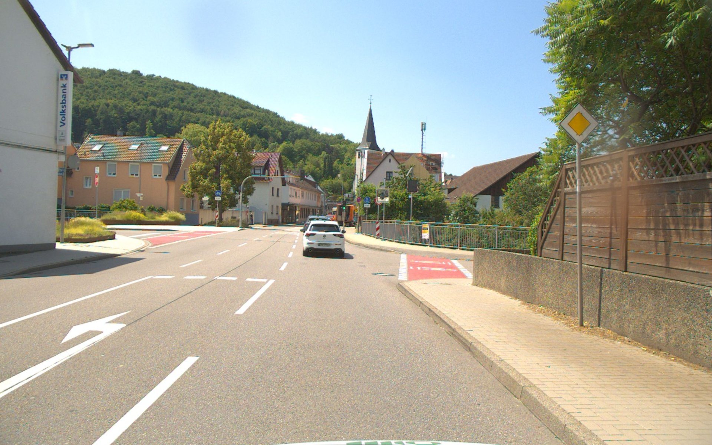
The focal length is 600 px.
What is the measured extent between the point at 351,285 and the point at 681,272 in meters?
8.79

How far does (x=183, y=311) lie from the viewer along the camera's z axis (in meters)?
9.49

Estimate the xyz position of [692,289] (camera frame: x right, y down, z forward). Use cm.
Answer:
(350, 71, 634)

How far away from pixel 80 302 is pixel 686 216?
30.3 ft

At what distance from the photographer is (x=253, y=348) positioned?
7046 millimetres

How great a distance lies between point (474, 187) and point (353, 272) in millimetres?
58353

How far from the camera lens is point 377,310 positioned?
10.5 meters

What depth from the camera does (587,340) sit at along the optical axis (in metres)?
7.28

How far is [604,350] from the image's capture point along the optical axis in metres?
6.72

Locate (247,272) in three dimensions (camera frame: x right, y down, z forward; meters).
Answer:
(-3.20, 1.42, 16.68)

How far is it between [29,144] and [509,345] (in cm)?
1876

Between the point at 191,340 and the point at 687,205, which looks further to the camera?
the point at 191,340

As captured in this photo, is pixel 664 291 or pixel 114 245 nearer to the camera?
pixel 664 291

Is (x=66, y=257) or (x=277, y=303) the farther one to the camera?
(x=66, y=257)

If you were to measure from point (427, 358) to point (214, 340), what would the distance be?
262 cm

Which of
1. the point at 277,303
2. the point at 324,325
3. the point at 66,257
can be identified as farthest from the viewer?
the point at 66,257

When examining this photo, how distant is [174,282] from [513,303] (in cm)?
742

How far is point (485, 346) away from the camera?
706 cm

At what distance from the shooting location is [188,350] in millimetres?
6797

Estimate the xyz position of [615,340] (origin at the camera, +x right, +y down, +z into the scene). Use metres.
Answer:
(3.11, 1.42, 7.36)

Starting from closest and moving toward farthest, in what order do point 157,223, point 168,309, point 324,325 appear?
1. point 324,325
2. point 168,309
3. point 157,223

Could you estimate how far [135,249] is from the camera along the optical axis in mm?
25548

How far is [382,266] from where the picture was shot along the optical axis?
852 inches
